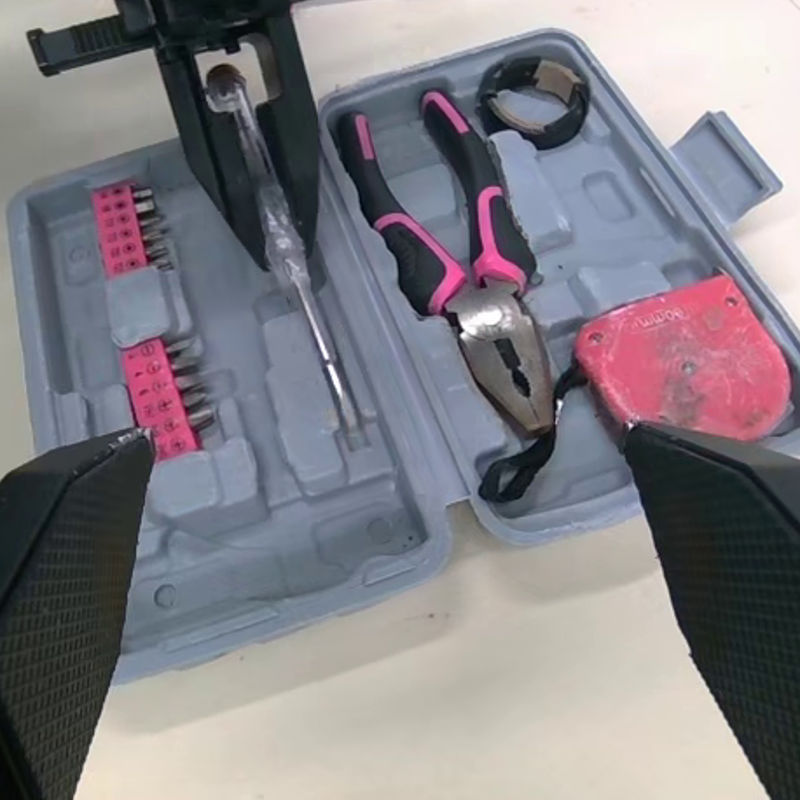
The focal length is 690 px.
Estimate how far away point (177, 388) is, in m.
0.235
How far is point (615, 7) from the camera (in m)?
0.322
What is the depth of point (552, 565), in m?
0.210
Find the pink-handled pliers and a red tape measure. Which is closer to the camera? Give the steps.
Pink-handled pliers: pixel (451, 259), depth ≈ 24.1 cm
Red tape measure: pixel (676, 357), depth ≈ 21.6 cm
Depths: 21.6 < 24.1
Closer: red tape measure
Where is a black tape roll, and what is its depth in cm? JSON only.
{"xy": [538, 98], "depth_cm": 29.0}
